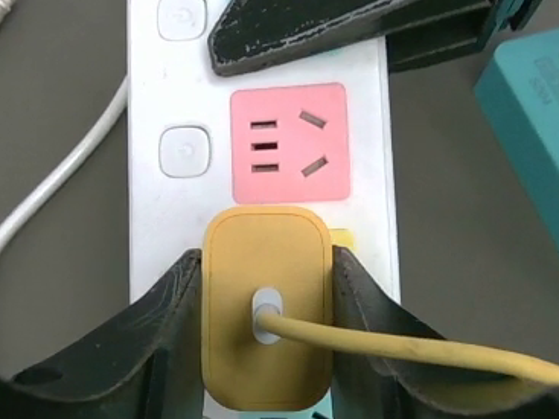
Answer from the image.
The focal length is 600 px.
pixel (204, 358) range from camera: 5 inches
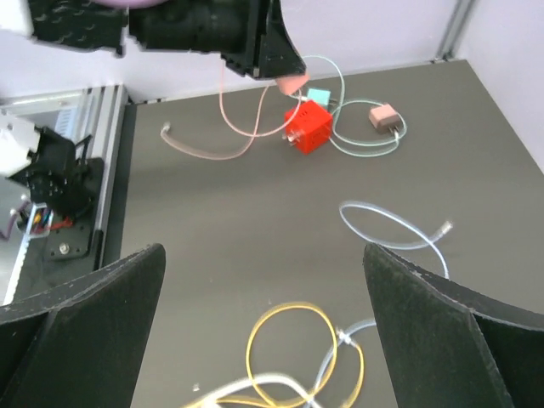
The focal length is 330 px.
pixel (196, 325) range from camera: 18 inches
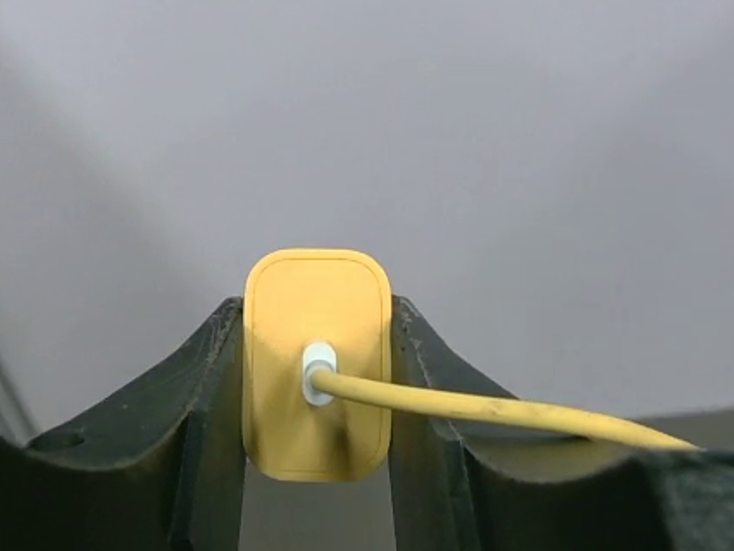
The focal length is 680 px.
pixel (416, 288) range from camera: 27 inches
